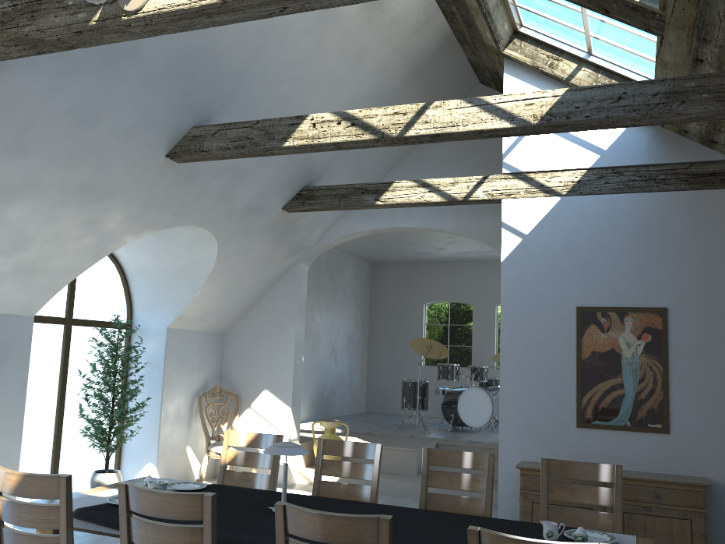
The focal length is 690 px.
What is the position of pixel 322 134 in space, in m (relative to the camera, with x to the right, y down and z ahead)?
(-0.30, -1.00, 5.04)

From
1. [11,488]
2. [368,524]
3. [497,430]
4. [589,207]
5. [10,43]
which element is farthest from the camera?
[497,430]

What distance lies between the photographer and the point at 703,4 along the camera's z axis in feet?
12.6

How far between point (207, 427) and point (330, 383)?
3.70 m

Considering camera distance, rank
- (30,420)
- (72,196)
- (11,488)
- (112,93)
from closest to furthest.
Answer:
1. (11,488)
2. (112,93)
3. (72,196)
4. (30,420)

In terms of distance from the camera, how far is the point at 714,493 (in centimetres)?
555

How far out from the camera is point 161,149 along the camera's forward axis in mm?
5446

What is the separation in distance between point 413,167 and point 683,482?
447 cm

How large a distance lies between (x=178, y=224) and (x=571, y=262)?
3.59 meters

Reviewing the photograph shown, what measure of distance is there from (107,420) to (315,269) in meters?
4.82

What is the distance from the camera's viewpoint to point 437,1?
6219 mm

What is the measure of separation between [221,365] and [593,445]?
476cm

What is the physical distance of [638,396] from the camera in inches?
230

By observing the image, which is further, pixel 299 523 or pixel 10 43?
pixel 10 43

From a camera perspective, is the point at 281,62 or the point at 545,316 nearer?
the point at 281,62

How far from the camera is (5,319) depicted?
5786 millimetres

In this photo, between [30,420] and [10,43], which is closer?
[10,43]

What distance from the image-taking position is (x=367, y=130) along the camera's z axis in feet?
16.1

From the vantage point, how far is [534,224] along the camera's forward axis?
6.35 meters

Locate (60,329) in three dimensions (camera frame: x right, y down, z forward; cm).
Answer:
(-307, 58, 703)

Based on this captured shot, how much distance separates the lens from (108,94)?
15.4ft

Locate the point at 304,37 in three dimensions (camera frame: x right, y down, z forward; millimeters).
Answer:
(-466, -1867, 5497)

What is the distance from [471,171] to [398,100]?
134 centimetres
